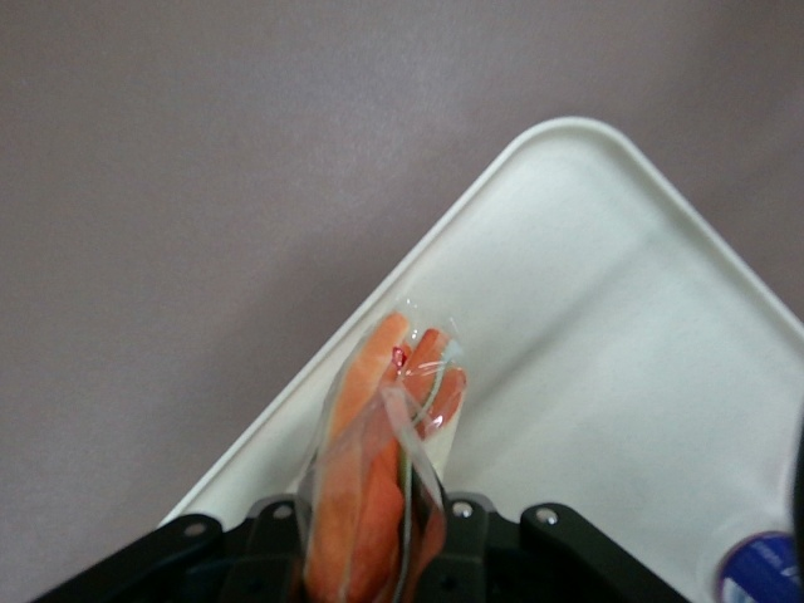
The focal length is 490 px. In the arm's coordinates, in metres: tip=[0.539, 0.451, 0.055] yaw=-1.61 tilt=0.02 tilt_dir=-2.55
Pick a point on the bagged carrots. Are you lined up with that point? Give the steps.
Bagged carrots: pixel (383, 471)
Spot straight below the gripper: (377, 468)
Error right in the image ≈ 0.004 m
Error up in the image ≈ 0.018 m
Image right, in the arm's axes = (cos(yaw), sin(yaw)) = (cos(-1.61), sin(-1.61)) = (-0.039, -0.999)
Image up, in the arm's axes = (-sin(yaw), cos(yaw)) = (0.999, -0.039)
Move = error right * image right + error up * image up = 0.004 * (-0.039, -0.999) + 0.018 * (0.999, -0.039) = (0.018, -0.005) m
New position = tip + move = (0.539, 0.451) + (0.018, -0.005) = (0.557, 0.446) m
Length of the move = sqrt(0.018^2 + (-0.005)^2) = 0.019 m
Lined up (within 0.02 m)? 0.019 < 0.02, so yes
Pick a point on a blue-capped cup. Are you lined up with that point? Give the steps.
Blue-capped cup: pixel (760, 564)
Spot straight below the gripper: (377, 468)
Error right in the image ≈ 0.166 m
Error up in the image ≈ -0.076 m
Image right, in the arm's axes = (cos(yaw), sin(yaw)) = (cos(-1.61), sin(-1.61)) = (-0.039, -0.999)
Image up, in the arm's axes = (-sin(yaw), cos(yaw)) = (0.999, -0.039)
Move = error right * image right + error up * image up = 0.166 * (-0.039, -0.999) + (-0.076) * (0.999, -0.039) = (-0.082, -0.163) m
New position = tip + move = (0.539, 0.451) + (-0.082, -0.163) = (0.457, 0.288) m
Length of the move = sqrt((-0.082)^2 + (-0.163)^2) = 0.182 m
Lined up (within 0.02 m)? 0.182 >= 0.02, so no
